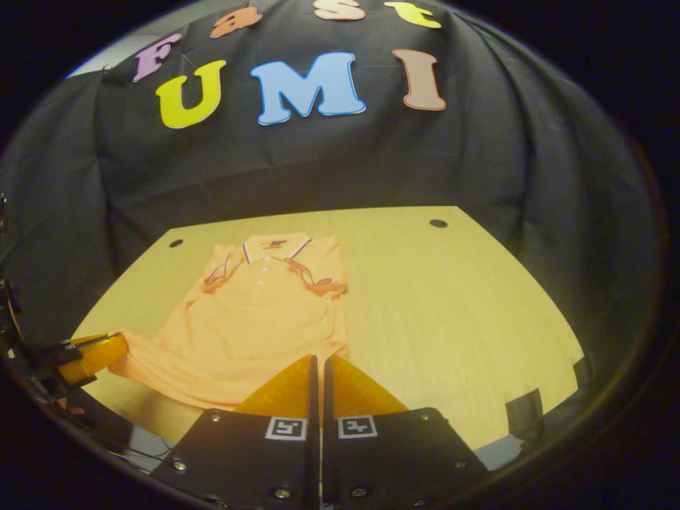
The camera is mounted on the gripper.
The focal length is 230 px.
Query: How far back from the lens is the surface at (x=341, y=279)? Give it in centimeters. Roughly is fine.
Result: ~40 cm
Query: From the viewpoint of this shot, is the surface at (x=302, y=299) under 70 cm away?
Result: yes
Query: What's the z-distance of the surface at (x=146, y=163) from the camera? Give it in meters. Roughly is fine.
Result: ~0.59 m
